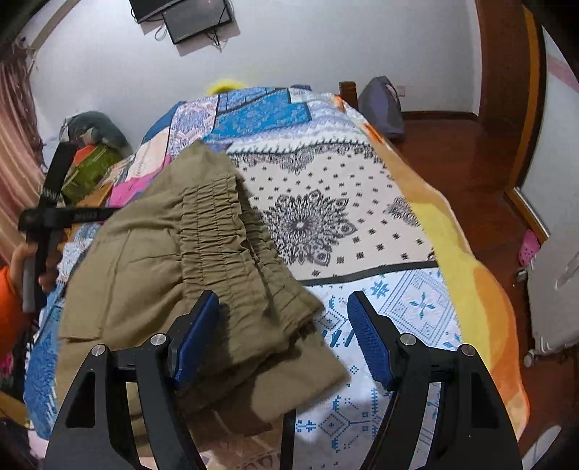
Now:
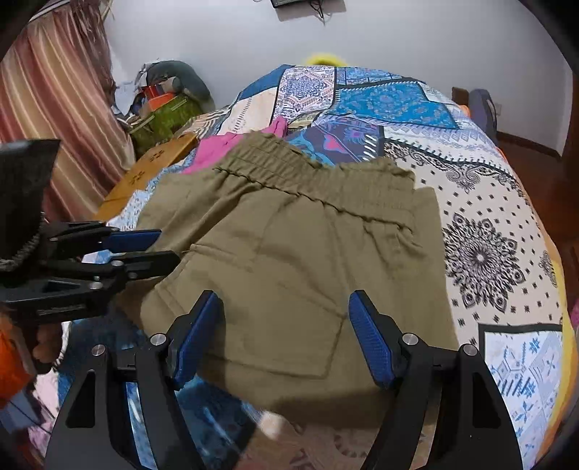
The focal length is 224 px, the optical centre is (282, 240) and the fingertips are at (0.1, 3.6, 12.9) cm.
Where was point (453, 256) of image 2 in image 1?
[269, 231]
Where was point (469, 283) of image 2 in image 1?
[282, 249]
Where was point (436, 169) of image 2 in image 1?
[269, 164]
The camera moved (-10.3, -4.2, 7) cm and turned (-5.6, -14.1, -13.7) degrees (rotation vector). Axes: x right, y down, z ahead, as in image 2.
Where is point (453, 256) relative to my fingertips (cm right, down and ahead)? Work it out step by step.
Same point in image 1: (269, 231)
Lens distortion: too large to triangulate
Depth by eye ≈ 15.3 cm
Right of the camera ≈ 15.0 cm
Down from the camera ≈ 1.5 cm
Offset = (right, down, depth) − fingertips = (15.0, 1.5, 15.3) − (0.1, 3.6, 12.9) = (14.9, -2.1, 2.4) cm
Would the fingertips close on that exact spot? no
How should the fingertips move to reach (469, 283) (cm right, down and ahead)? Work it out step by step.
Same point in image 1: (282, 249)
Lens distortion: too large to triangulate
Depth by eye ≈ 13.4 cm
Right of the camera ≈ 15.5 cm
Down from the camera ≈ 3.6 cm
Offset = (right, down, depth) − fingertips = (15.5, 3.6, 13.4) − (0.1, 3.6, 12.9) = (15.4, 0.0, 0.5) cm
Would the fingertips close on that exact spot? no
